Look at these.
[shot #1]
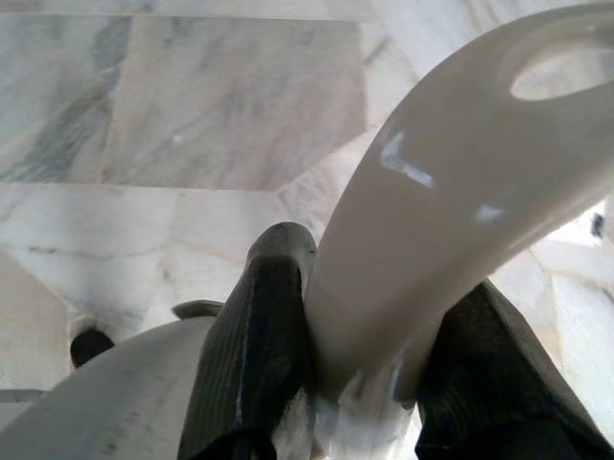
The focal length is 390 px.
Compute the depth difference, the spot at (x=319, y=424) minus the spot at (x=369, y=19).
-629 mm
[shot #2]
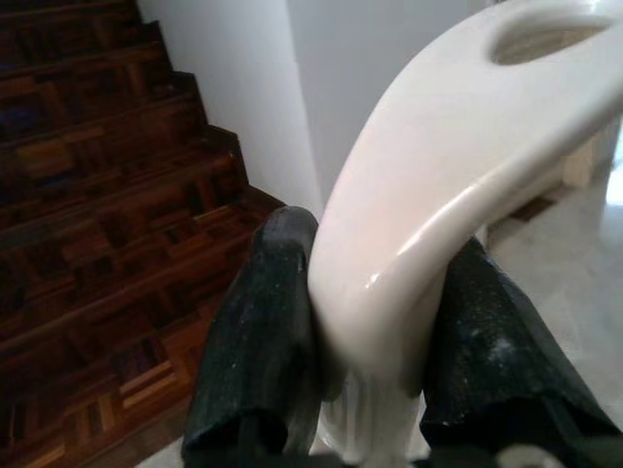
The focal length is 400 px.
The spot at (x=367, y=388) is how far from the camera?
64 mm
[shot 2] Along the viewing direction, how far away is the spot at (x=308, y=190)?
918 mm
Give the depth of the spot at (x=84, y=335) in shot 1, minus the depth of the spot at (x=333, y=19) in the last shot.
-167 mm
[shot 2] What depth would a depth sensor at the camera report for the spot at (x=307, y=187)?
918 mm
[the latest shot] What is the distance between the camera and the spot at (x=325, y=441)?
79 mm
